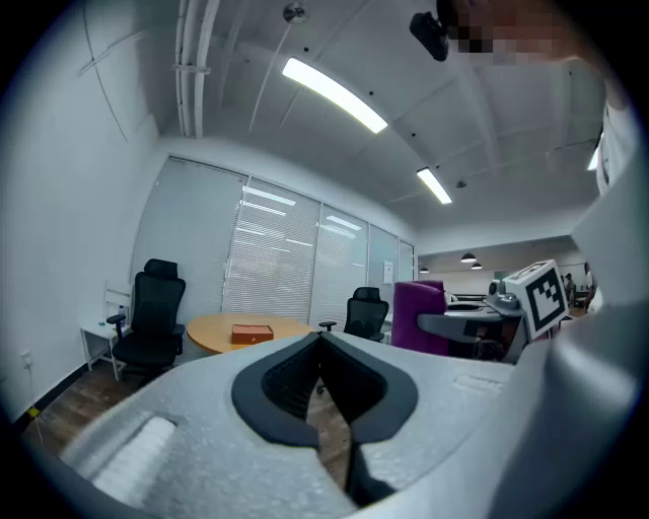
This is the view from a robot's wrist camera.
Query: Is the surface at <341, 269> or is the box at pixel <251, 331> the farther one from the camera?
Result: surface at <341, 269>
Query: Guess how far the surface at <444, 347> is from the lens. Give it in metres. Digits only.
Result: 0.15
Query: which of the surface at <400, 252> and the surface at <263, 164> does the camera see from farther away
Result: surface at <400, 252>
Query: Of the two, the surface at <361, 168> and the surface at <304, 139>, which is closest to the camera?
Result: surface at <304, 139>
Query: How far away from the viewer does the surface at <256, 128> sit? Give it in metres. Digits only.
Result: 1.86
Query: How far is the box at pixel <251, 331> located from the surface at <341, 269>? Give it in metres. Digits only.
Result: 1.82
